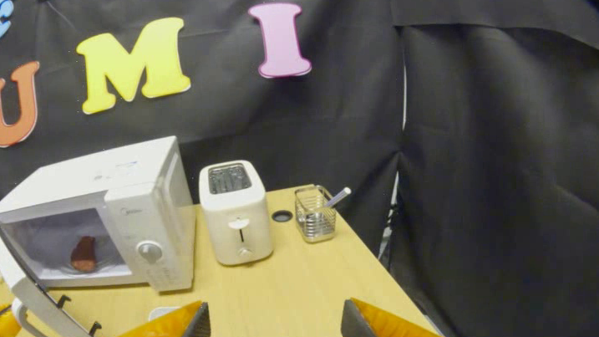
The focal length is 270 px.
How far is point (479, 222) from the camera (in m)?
0.60
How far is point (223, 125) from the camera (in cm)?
78.4
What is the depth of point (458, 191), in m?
0.67
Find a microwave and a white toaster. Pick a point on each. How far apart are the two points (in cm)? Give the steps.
Microwave: at (89, 227), depth ~ 57.2 cm
White toaster: at (230, 184), depth ~ 54.2 cm
Offset across the image ~ 39.6 cm
Depth offset = 57.2 - 54.2 = 3.0 cm
Distance = sqrt(offset across the image**2 + depth offset**2) = sqrt(39.6**2 + 3.0**2) = 39.7 cm
